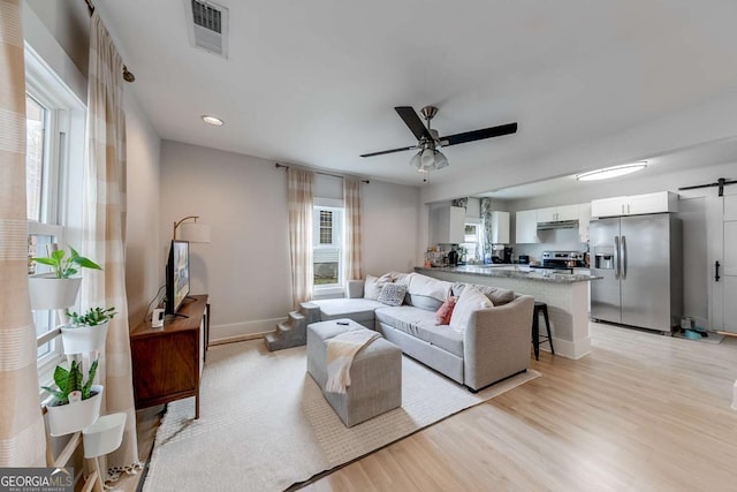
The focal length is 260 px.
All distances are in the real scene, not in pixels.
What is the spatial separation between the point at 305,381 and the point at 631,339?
4.61m

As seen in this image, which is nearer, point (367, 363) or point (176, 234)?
point (367, 363)

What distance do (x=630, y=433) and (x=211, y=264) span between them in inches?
176

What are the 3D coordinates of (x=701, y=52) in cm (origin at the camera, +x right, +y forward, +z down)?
(211, 165, -122)

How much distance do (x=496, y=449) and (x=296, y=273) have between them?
316cm

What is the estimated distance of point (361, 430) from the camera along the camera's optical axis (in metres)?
1.91

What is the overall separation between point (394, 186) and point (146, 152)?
3.73 meters

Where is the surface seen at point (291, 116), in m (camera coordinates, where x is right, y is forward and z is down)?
(-0.76, 2.60, -1.28)

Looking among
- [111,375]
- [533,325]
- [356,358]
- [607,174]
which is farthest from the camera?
[607,174]

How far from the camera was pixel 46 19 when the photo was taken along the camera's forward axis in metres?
1.15

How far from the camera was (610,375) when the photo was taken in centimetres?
272

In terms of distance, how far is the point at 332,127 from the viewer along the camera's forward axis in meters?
2.79

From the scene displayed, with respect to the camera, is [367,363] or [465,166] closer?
[367,363]

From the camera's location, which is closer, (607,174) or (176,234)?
(176,234)

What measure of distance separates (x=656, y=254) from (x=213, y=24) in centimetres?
610

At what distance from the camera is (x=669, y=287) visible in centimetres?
394

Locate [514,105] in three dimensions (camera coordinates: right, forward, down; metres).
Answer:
(1.29, 2.31, -1.24)

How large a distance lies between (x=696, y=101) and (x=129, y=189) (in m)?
4.72

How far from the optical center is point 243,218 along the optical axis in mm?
3748

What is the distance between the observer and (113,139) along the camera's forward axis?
1513 mm

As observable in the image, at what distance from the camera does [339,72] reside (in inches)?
75.2

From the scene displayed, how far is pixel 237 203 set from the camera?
3701mm

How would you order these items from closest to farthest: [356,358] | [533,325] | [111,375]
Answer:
1. [111,375]
2. [356,358]
3. [533,325]
